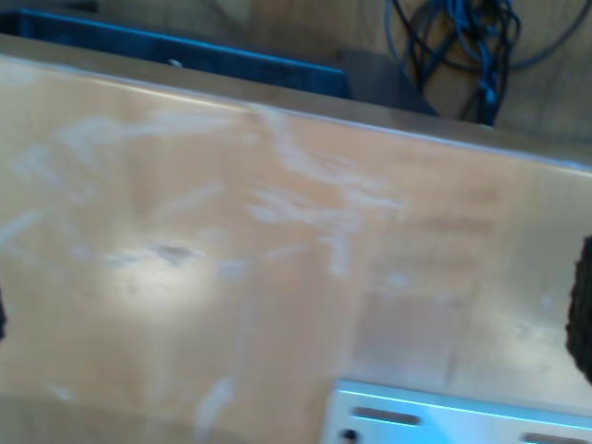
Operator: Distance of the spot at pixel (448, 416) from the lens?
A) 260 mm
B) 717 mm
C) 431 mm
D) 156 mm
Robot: A
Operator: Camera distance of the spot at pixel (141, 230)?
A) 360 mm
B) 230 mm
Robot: B
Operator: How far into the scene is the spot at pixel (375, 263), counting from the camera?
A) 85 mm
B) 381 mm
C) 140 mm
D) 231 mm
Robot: D
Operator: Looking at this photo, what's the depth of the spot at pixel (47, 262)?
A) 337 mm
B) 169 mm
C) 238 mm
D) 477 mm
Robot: C
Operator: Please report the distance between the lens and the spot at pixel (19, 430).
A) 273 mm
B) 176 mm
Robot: A
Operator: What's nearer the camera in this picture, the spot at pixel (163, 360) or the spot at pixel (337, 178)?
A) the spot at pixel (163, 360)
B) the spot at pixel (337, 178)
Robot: B
